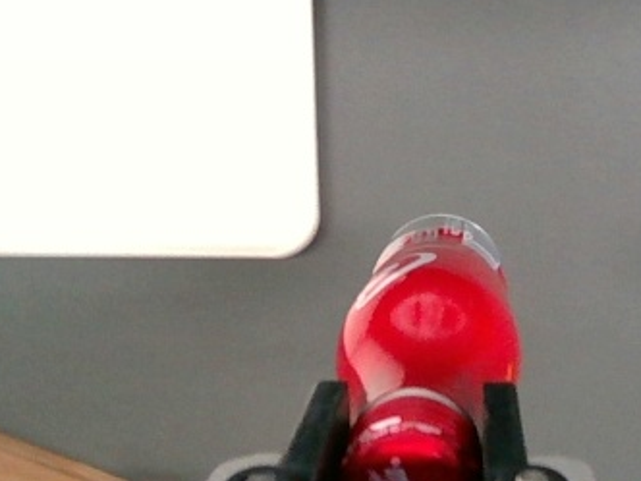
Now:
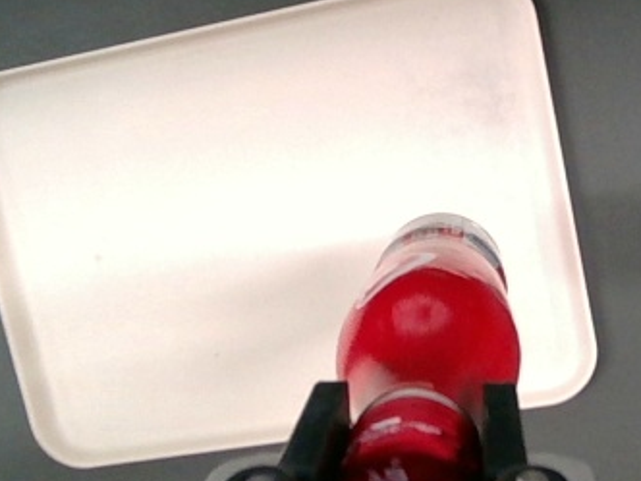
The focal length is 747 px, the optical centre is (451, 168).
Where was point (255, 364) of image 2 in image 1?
[37, 187]
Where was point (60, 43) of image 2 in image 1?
out of view
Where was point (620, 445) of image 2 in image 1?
[325, 302]
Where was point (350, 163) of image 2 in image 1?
[143, 33]
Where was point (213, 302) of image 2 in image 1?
[8, 128]
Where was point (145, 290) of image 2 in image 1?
out of view
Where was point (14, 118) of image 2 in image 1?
out of view
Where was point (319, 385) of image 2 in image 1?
on the gripper
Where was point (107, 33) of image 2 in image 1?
out of view
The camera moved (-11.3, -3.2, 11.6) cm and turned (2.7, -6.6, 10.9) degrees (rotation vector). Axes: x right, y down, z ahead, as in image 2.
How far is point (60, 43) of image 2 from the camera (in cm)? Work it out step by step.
Match in image 1: out of view, so can't triangulate
Depth ≈ 46.3 cm
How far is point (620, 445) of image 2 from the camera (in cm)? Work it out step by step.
Match in image 1: (325, 302)
Lens distortion: small
Corrected for the turn = (325, 302) rotated by (-2.7, 6.6, -10.9) degrees = (442, 350)
Parallax in x = 442 - 620 = -178 px
Pixels from centre = 442 - 451 = -9 px
Depth = (focal length × move right - pixels from centre × move ahead) / parallax = (747 × (-11.3) - (-9) × 11.6) / (-178) = (-8441.1 - (-104.4)) / (-178) = -8336.7 / (-178) = 46.8 cm
